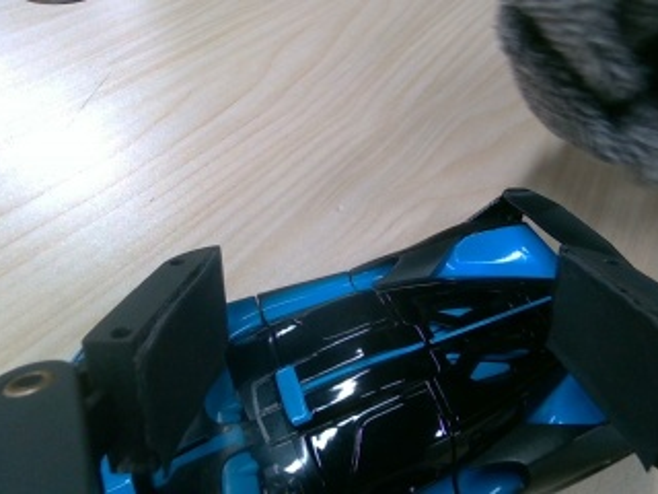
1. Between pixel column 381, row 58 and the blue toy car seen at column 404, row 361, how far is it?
About 19.3 cm
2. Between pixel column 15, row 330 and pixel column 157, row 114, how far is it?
About 10.5 cm
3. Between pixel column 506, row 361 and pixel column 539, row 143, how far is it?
About 14.1 cm
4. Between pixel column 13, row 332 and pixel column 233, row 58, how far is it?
About 15.9 cm
